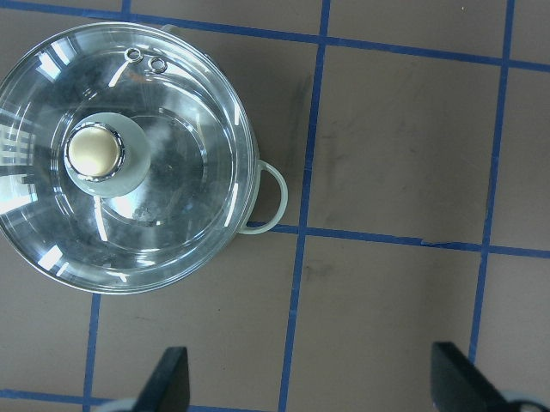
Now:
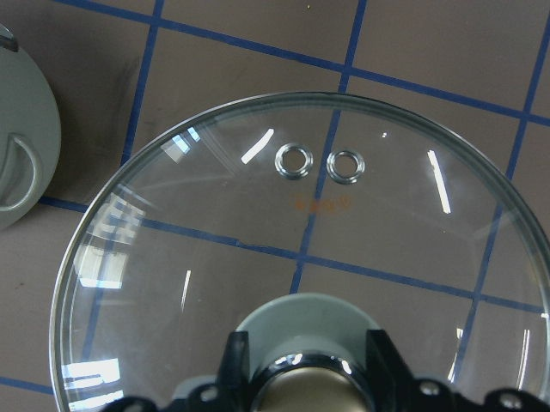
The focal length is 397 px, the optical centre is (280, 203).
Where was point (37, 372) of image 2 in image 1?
[241, 396]
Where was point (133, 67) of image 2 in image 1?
[306, 86]
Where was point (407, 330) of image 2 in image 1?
out of view
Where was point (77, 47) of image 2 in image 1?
[252, 74]
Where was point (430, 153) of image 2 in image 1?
out of view
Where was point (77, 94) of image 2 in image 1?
[256, 119]
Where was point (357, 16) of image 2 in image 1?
[508, 11]
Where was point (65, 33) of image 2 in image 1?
[240, 62]
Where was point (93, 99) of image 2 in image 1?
[271, 122]
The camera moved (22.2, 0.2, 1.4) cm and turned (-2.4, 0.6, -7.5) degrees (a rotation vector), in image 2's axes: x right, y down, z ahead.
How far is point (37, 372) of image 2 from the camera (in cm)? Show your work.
Match in image 1: (241, 396)
Lens distortion: small
With the camera's turn undone = (241, 396) rotated by (2.4, -0.6, 7.5) degrees = (214, 369)
Shift in x = 214 - 37 = 177 px
Pixels from centre = 214 - 280 = -66 px
Depth = (focal length * move right - pixels from centre * move ahead) / shift = (397 * 22.2 - (-66) * 1.4) / 177 = (8813.4 - (-92.4)) / 177 = 8905.8 / 177 = 50.3 cm
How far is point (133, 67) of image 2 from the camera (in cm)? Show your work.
Match in image 1: (306, 86)
Lens distortion: small
With the camera's turn undone = (306, 86) rotated by (2.4, -0.6, 7.5) degrees = (318, 72)
Shift in x = 318 - 133 = 185 px
Pixels from centre = 318 - 280 = 38 px
Depth = (focal length * move right - pixels from centre * move ahead) / shift = (397 * 22.2 - 38 * 1.4) / 185 = (8813.4 - 53.2) / 185 = 8760.2 / 185 = 47.4 cm
